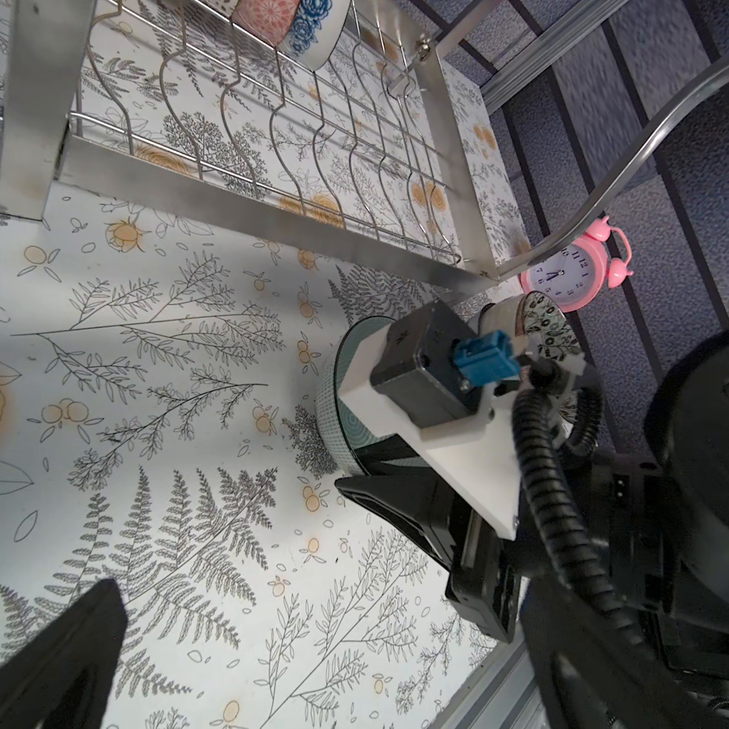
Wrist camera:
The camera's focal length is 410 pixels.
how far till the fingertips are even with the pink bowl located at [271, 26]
Roughly 29 centimetres
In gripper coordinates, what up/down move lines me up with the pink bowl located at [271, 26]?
15 centimetres up
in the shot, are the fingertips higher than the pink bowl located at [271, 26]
No
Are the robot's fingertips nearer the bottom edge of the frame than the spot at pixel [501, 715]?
No
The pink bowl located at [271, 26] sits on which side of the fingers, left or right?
Left
